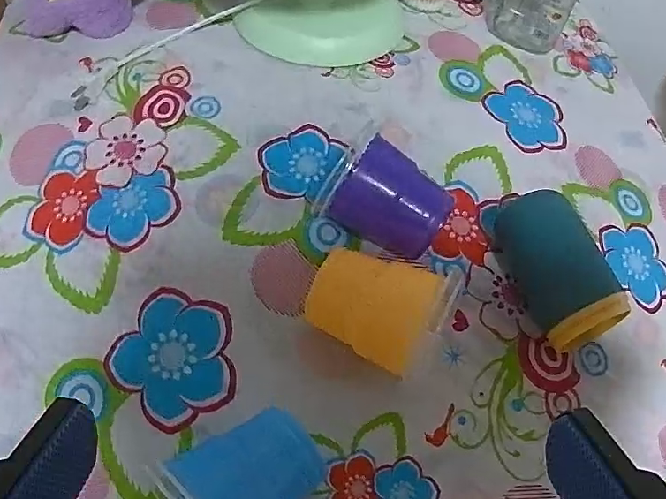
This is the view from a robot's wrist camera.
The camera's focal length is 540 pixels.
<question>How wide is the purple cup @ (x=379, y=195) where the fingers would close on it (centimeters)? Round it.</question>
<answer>The purple cup @ (x=379, y=195) is roughly 8 cm across.</answer>
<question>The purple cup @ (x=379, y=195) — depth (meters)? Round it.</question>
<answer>From the viewpoint of this photo, the purple cup @ (x=379, y=195) is 0.35 m away.</answer>
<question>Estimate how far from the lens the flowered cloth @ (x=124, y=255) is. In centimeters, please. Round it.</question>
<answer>In camera coordinates, the flowered cloth @ (x=124, y=255) has a depth of 37 cm.</answer>
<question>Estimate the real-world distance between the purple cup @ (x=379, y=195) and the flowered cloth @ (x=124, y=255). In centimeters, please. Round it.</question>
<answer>A string stretched from the purple cup @ (x=379, y=195) to the flowered cloth @ (x=124, y=255) would measure 18 cm.</answer>
